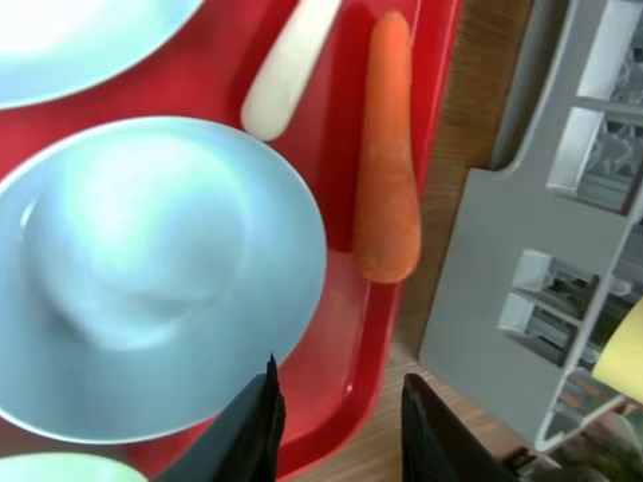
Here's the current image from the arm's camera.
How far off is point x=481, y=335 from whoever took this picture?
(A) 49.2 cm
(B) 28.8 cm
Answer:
B
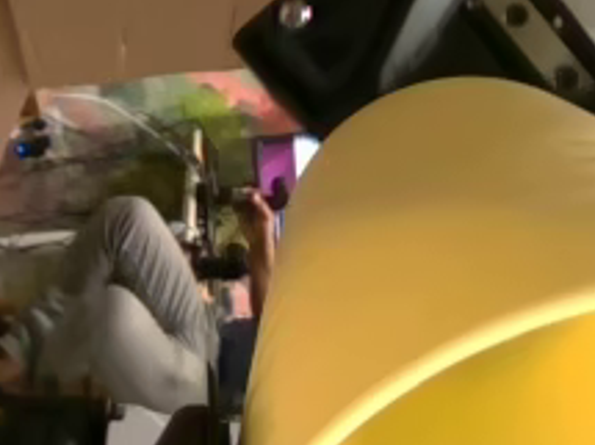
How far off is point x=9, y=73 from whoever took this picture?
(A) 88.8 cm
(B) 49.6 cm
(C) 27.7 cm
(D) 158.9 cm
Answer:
A
